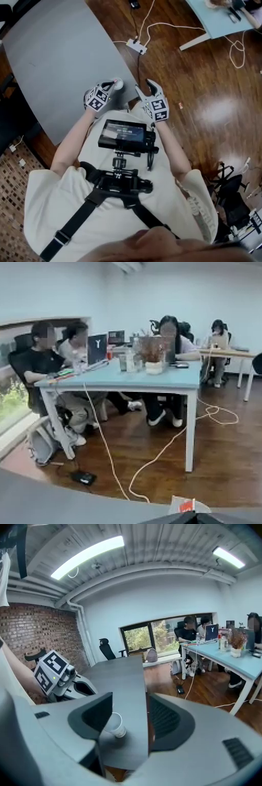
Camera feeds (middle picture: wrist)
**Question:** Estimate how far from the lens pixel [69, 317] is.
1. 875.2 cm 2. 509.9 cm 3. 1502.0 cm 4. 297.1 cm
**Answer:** 4. 297.1 cm

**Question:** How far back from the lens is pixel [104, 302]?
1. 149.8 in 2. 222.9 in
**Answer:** 1. 149.8 in

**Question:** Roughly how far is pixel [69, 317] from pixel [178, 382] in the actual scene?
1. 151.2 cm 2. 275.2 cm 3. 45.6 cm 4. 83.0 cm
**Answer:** 2. 275.2 cm

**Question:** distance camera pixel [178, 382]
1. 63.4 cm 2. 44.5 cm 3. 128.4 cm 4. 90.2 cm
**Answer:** 4. 90.2 cm

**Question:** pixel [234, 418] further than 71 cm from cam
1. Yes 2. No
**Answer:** 1. Yes

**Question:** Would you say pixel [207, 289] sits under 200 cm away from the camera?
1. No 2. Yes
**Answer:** 1. No

